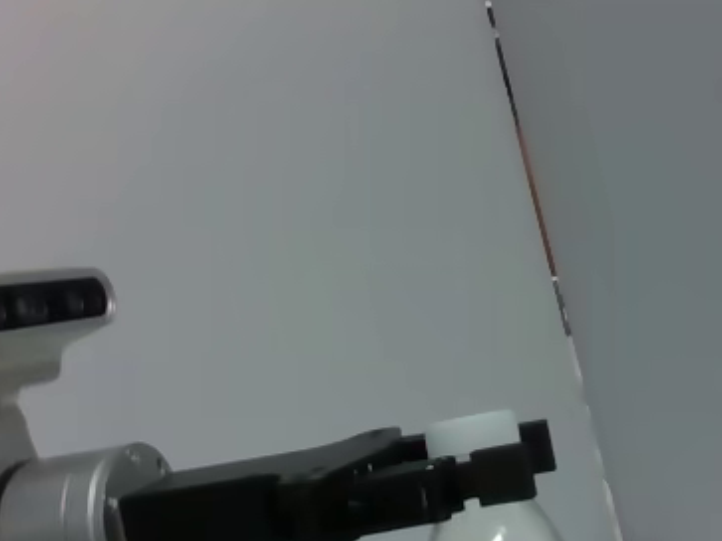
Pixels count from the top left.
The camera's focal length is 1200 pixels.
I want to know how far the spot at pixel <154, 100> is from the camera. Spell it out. thirty-two inches
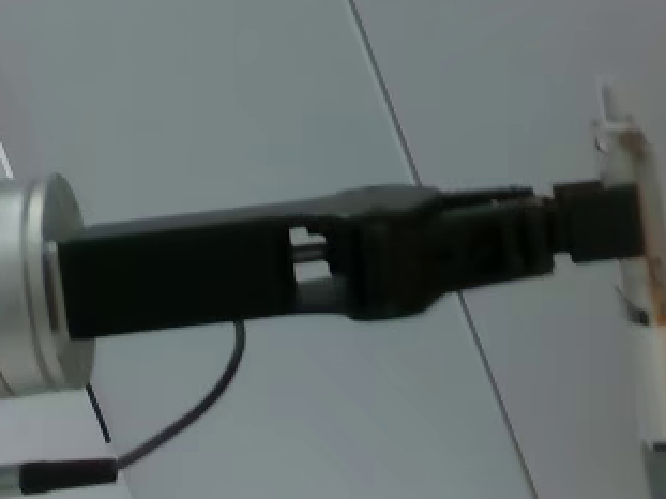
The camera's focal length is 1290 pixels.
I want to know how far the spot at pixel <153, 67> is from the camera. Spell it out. thirty inches
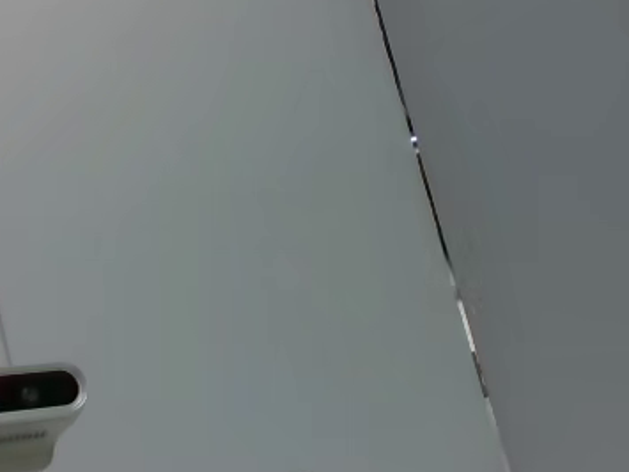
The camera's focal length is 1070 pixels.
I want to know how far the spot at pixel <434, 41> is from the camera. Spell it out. thirty-seven inches
